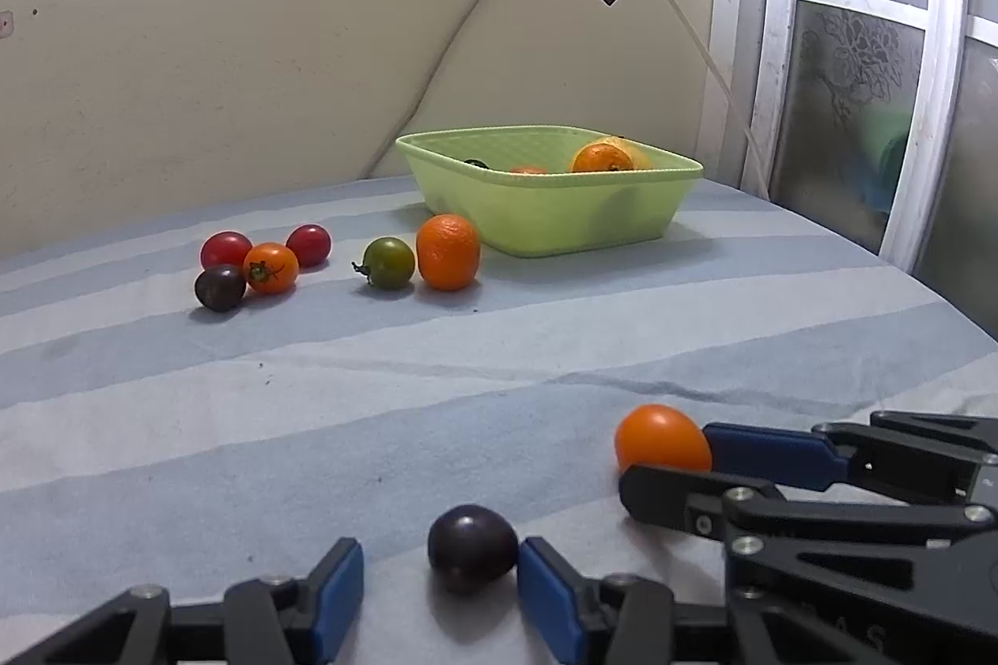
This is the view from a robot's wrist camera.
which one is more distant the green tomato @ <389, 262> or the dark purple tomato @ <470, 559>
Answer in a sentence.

Of the green tomato @ <389, 262> and the dark purple tomato @ <470, 559>, the one farther from the camera is the green tomato.

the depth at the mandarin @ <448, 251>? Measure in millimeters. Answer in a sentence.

In this image, the depth of the mandarin @ <448, 251> is roughly 275 millimeters.

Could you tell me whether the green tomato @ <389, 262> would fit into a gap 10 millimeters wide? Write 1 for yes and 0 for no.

0

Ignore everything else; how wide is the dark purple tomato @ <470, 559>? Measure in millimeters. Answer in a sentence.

Measured across, the dark purple tomato @ <470, 559> comes to 23 millimeters.

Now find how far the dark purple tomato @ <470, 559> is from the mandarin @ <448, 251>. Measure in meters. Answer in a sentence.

The distance separating the mandarin @ <448, 251> and the dark purple tomato @ <470, 559> is roughly 0.17 meters.

